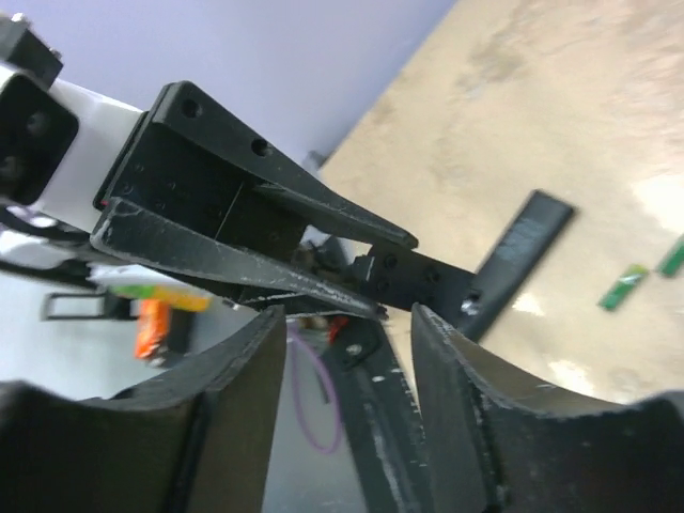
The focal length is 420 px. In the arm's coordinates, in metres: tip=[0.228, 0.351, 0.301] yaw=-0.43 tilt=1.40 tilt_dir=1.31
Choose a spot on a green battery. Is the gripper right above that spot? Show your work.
Green battery: at (633, 277)
Going straight down, the gripper lands at: (603, 396)
Error right in the image ≈ 0.046 m
Error up in the image ≈ 0.085 m
Image right, in the arm's axes = (cos(yaw), sin(yaw)) = (cos(-0.43), sin(-0.43)) = (0.909, -0.417)
Image up, in the arm's axes = (-sin(yaw), cos(yaw)) = (0.417, 0.909)
Move = error right × image right + error up × image up = 0.046 × (0.909, -0.417) + 0.085 × (0.417, 0.909) = (0.077, 0.058) m
Goal = tip + move = (0.228, 0.351) + (0.077, 0.058) = (0.305, 0.409) m
Distance to move = √(0.077² + 0.058²) = 0.096 m
Lined up (within 0.02 m)? 0.096 ≥ 0.02, so no
